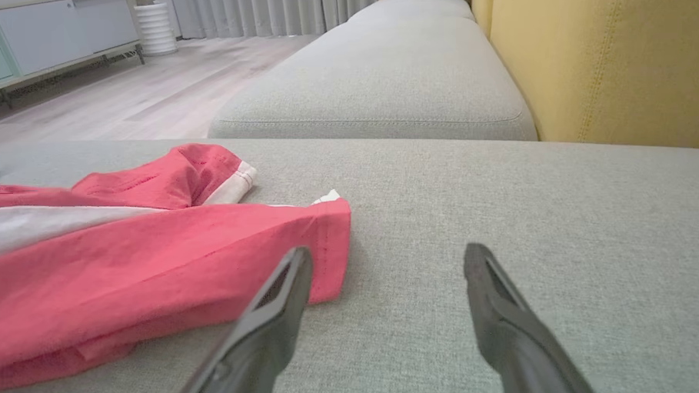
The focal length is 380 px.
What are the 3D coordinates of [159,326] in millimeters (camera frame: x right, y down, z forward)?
(-93, 64, 190)

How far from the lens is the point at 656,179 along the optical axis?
0.290 m

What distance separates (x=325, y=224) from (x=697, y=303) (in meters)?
0.201

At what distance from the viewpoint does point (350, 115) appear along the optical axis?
0.612 m

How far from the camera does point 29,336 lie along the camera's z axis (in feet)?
0.561

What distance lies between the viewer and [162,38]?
10.822ft

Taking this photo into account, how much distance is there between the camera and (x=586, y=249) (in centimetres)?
21.8

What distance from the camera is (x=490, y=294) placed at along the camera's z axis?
8.2cm

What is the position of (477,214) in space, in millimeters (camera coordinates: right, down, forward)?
(90, 13, 258)

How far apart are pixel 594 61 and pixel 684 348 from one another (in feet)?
1.387

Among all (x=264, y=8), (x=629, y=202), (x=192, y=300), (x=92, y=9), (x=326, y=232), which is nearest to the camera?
(x=192, y=300)

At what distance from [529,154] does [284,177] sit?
0.231 meters

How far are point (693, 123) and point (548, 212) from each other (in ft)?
1.163

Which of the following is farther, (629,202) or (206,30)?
(206,30)

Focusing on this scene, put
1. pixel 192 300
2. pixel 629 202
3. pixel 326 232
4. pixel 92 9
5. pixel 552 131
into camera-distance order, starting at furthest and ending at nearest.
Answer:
pixel 92 9, pixel 552 131, pixel 629 202, pixel 326 232, pixel 192 300

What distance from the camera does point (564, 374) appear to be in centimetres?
6.1

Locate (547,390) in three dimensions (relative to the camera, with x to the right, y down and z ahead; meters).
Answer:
(0.034, 0.033, 0.060)

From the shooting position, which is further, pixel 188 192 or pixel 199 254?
pixel 188 192

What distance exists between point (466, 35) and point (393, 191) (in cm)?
92.4

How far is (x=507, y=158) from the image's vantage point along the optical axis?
1.138ft

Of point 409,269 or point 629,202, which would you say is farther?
point 629,202

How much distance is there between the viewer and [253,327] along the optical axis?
0.080m

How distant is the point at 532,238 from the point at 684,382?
0.107m
